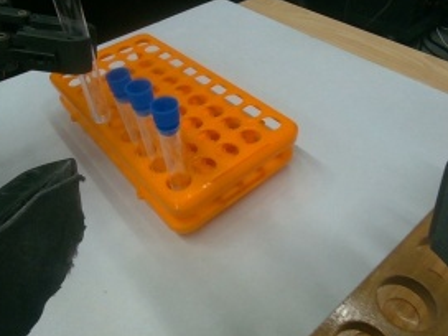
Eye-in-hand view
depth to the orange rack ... 28 cm
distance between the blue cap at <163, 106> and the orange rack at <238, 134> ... 9 cm
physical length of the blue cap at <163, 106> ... 2 cm
